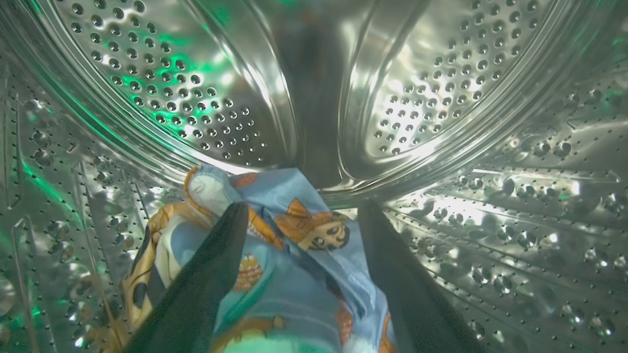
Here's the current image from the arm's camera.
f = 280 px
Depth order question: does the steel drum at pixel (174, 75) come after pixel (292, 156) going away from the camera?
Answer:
nope
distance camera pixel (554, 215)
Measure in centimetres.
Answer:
approximately 22 cm
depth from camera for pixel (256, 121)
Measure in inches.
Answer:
approximately 12 in
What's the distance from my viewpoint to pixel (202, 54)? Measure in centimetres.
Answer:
approximately 26 cm
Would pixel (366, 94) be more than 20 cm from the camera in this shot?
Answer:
yep
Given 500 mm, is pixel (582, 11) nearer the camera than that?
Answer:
yep
